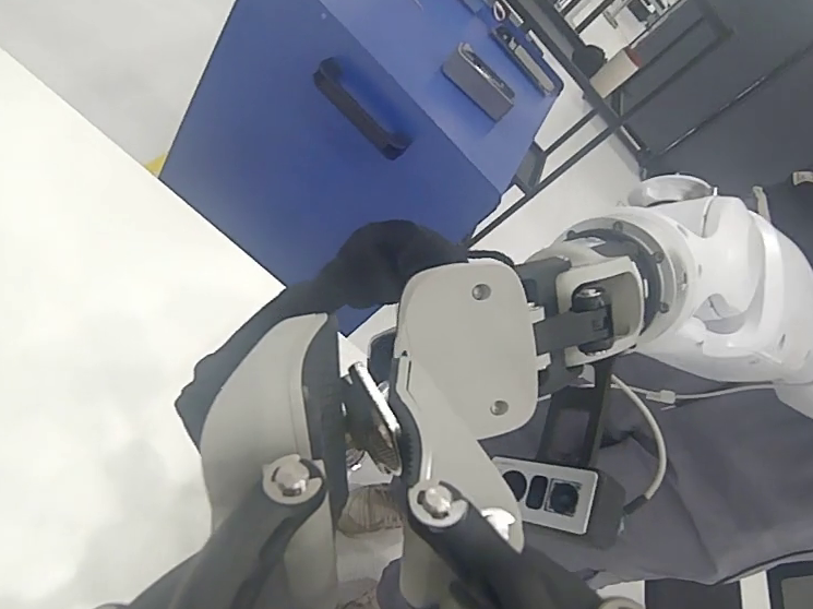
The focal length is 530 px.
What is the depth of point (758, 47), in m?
3.439
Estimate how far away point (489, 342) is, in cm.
17.2
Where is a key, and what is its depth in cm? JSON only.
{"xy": [373, 426], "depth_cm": 11.8}
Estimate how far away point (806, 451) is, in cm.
50.0
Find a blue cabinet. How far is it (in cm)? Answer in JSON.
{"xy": [362, 68], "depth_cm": 61.7}
